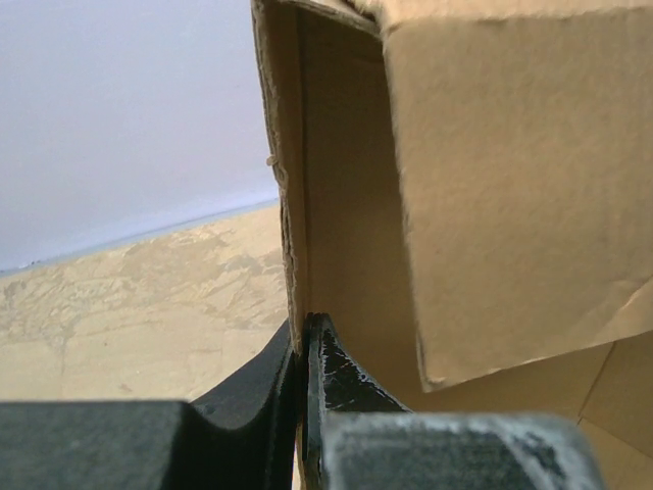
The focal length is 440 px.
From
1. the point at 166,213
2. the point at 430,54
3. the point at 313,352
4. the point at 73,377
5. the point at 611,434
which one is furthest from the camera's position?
the point at 166,213

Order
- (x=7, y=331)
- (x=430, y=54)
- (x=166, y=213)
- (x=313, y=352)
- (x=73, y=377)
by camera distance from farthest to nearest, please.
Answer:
1. (x=166, y=213)
2. (x=7, y=331)
3. (x=73, y=377)
4. (x=313, y=352)
5. (x=430, y=54)

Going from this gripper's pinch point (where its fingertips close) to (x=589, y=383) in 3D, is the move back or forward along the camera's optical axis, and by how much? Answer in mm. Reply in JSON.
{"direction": "forward", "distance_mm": 128}

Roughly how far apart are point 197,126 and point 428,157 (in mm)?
438

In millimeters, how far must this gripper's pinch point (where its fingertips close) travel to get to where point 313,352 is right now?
40

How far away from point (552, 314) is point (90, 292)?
45.5cm

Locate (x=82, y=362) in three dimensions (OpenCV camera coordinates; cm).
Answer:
(-20.9, 10.1, 37.4)

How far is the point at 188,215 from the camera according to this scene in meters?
0.52

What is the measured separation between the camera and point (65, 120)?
16.91 inches

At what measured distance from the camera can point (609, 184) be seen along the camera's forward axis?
0.07m

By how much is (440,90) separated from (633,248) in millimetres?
45

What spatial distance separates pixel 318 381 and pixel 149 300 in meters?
0.37

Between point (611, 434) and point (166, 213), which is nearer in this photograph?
point (611, 434)

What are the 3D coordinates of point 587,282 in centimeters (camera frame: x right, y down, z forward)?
(4.6, 0.7, 7.7)

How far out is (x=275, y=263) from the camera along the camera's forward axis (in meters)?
0.43

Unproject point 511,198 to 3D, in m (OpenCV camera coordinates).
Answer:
(0.030, -0.008, 0.071)

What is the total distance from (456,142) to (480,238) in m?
0.02

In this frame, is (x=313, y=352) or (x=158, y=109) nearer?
(x=313, y=352)

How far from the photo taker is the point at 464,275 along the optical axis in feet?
0.24

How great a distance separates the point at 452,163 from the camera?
0.07 meters

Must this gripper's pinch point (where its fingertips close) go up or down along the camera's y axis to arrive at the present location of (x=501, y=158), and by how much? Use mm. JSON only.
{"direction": "up", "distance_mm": 39}

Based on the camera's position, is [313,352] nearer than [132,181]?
Yes

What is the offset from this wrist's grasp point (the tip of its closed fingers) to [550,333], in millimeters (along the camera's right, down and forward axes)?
(46, -10, -70)

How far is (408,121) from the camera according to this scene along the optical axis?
0.220 feet

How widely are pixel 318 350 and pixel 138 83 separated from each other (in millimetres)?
407

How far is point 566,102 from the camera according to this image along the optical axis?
7.0 centimetres

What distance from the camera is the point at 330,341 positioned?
115mm
